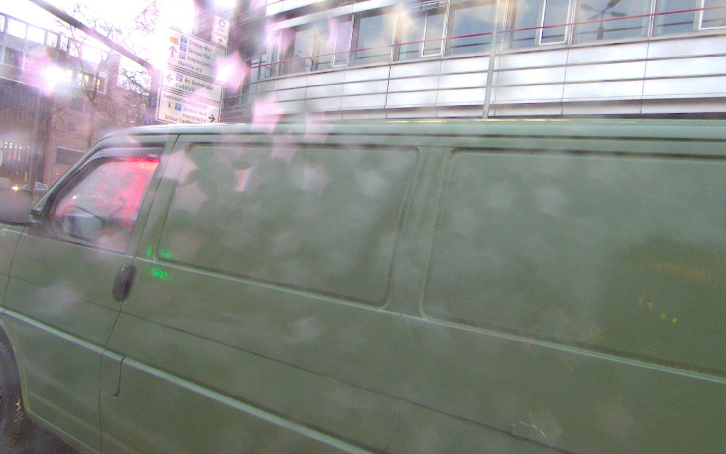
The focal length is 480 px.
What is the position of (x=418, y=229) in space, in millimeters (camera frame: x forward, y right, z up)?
(1564, 177, -9)

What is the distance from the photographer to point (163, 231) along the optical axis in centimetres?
209

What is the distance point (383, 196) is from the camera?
1.47 m

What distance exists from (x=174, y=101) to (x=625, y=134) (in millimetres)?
16025

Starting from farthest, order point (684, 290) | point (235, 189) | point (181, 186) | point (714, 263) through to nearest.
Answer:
point (181, 186)
point (235, 189)
point (684, 290)
point (714, 263)

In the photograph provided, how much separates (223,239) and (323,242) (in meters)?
0.49

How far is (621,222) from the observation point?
1.19 metres

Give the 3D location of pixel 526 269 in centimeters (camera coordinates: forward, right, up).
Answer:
(138, 46, -12)

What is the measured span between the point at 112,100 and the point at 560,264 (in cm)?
1634

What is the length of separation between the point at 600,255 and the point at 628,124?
1.41 ft

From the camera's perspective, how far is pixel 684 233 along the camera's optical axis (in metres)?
1.24

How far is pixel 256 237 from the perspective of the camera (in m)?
1.67

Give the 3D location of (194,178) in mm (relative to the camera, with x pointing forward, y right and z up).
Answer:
(2086, -731, 201)

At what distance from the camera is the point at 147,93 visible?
594 inches

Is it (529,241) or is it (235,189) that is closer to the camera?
(529,241)

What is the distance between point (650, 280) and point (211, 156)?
1.67 meters

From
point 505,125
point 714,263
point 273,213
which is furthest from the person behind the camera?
point 273,213

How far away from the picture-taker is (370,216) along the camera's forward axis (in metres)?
1.50

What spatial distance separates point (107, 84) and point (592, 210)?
16.4m

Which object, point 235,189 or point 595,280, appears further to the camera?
point 235,189

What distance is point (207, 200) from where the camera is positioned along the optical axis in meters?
2.03

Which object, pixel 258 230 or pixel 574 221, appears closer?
pixel 574 221

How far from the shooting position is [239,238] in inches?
68.5
